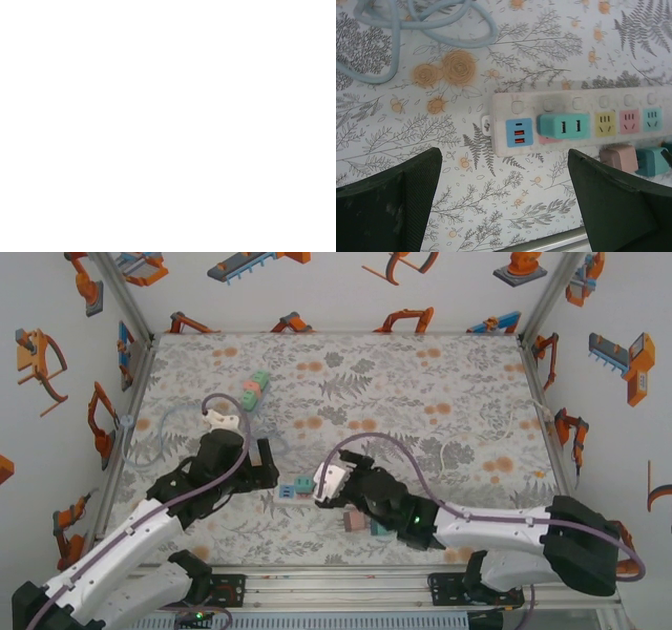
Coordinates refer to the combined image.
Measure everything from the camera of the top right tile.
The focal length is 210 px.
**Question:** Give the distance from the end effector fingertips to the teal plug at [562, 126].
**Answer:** About 95 mm.

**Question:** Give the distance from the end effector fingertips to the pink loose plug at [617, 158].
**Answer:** About 224 mm.

